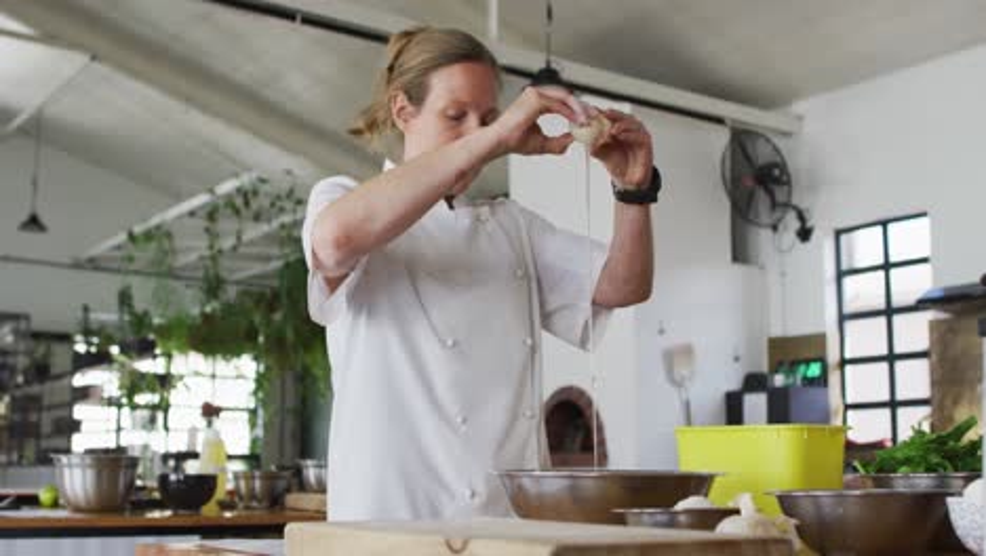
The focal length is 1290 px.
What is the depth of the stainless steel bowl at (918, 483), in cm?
154.4
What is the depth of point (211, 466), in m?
4.86
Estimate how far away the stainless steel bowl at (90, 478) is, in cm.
403.9
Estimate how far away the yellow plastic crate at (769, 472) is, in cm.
176.0
